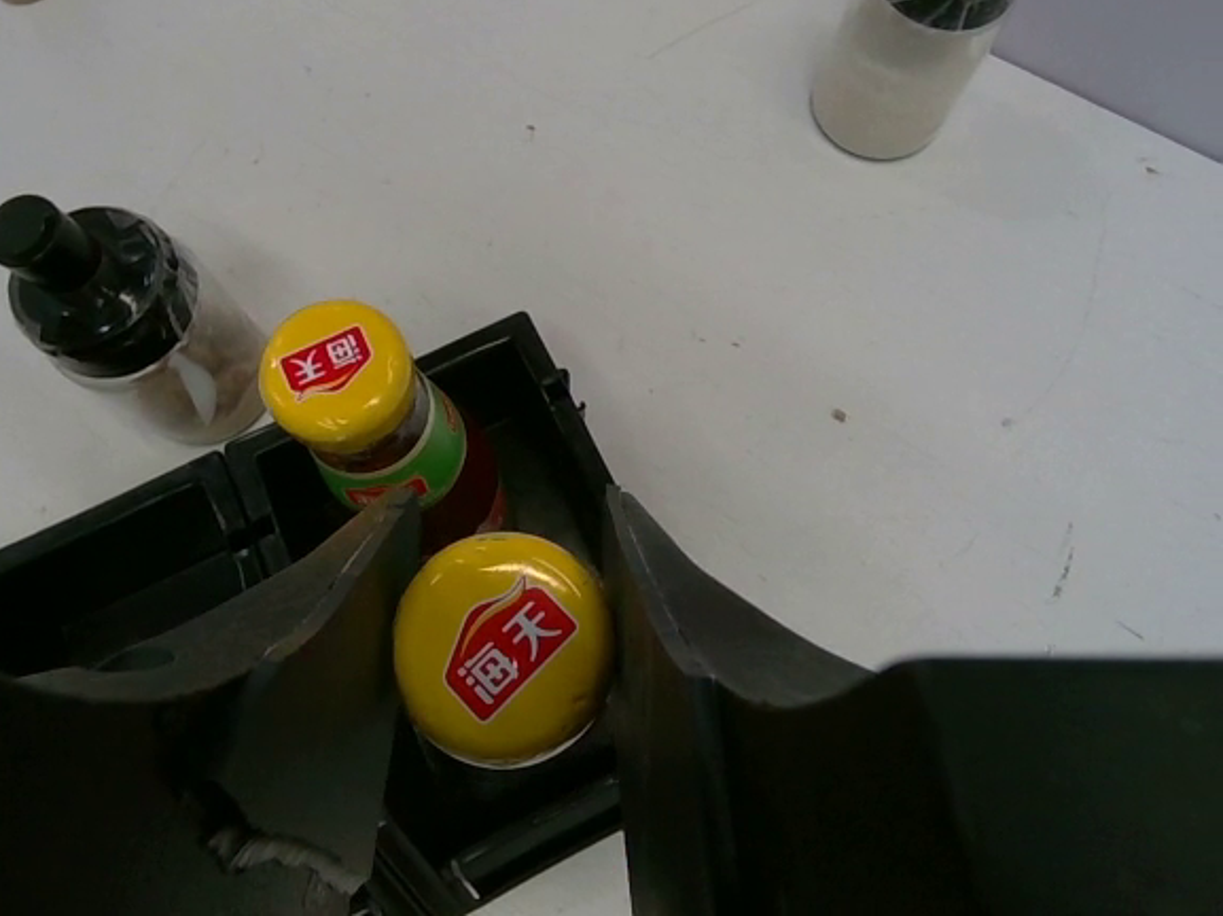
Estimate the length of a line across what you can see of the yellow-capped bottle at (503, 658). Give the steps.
Physical size ≈ 3.3 cm
Endpoints: (503, 533), (503, 768)
Size in the image = 768 - 533 = 235 px
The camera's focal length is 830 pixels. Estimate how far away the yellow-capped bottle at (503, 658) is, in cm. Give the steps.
Depth = focal length × physical size / size in the image = 830 × 3.3 / 235 = 11.7 cm
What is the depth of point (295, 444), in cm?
29.7
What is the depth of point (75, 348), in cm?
28.0
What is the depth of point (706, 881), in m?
0.067
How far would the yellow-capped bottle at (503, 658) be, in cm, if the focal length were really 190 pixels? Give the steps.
Depth = focal length × physical size / size in the image = 190 × 3.3 / 235 = 2.7 cm
